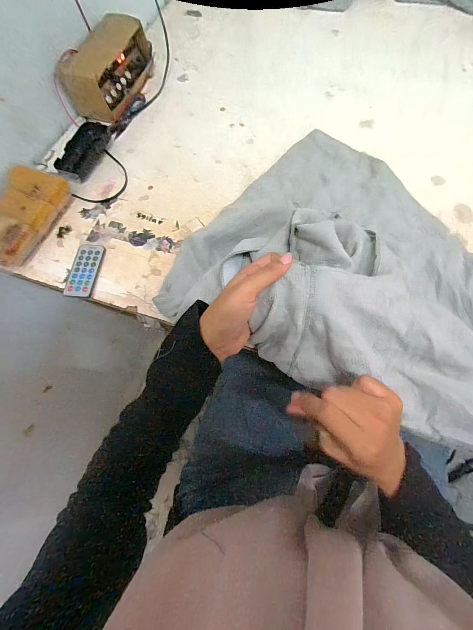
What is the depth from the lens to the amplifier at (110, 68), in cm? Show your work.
Opposite edges: (70, 104), (144, 32)
Real span parallel to the image plane ~ 18.7 cm
Span in pixels = sqrt((144 - 70)**2 + (104 - 32)**2) = 103 px
Focal length ~ 280 px
Depth = focal length * real span / span in pixels = 280 * 18.7 / 103 = 50.8 cm
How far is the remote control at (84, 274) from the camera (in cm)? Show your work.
Opposite edges: (92, 244), (75, 297)
Real span parallel to the image plane ~ 8.1 cm
Span in pixels = sqrt((92 - 75)**2 + (297 - 244)**2) = 56 px
Depth = focal length * real span / span in pixels = 280 * 8.1 / 56 = 40.5 cm
